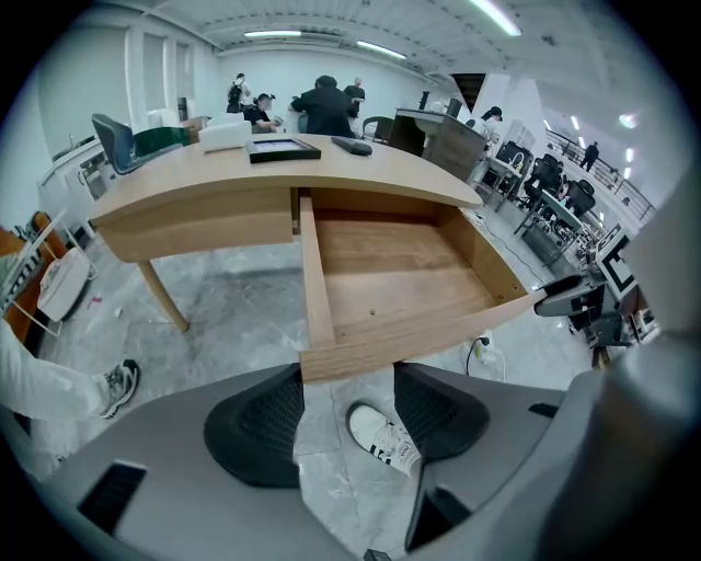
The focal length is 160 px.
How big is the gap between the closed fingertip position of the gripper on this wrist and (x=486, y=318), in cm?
10.9

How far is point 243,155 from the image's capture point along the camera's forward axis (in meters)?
0.22

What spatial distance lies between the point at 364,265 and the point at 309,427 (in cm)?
44.2

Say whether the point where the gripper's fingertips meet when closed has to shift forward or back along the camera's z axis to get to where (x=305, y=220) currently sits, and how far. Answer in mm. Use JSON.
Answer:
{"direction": "forward", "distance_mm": 32}

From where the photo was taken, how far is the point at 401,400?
3.12 inches

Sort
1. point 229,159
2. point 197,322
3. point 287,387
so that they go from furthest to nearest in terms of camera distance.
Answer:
point 197,322 → point 229,159 → point 287,387

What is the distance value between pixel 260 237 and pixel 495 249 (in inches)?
14.63

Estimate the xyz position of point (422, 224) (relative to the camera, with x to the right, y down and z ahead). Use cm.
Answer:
(16.3, -12.5, 33.3)

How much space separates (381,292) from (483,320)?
95 millimetres

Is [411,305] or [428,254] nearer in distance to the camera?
[411,305]

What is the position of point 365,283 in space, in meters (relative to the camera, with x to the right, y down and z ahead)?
(0.018, 0.002, 0.167)

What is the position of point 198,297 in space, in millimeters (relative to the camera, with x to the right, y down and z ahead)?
(-547, 60, 484)

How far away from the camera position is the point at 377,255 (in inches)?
7.73

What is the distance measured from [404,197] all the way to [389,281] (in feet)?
0.82

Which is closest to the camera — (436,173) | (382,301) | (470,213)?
(382,301)

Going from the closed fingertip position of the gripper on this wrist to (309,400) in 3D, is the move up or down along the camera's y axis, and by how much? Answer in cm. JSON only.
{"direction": "down", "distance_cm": 26.8}

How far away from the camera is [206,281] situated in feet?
1.74

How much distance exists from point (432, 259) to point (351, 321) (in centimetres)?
15.1

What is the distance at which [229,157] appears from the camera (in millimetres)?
209

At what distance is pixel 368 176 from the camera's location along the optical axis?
208 mm

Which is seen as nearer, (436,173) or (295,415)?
(295,415)

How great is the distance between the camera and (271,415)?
0.178ft

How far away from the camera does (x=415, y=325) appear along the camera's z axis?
0.15 metres

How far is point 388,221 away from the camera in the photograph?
269 millimetres

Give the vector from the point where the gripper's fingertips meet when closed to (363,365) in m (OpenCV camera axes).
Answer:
(0.000, -0.009, -0.028)

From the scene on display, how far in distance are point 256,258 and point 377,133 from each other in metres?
2.35

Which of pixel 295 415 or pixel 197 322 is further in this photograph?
pixel 197 322
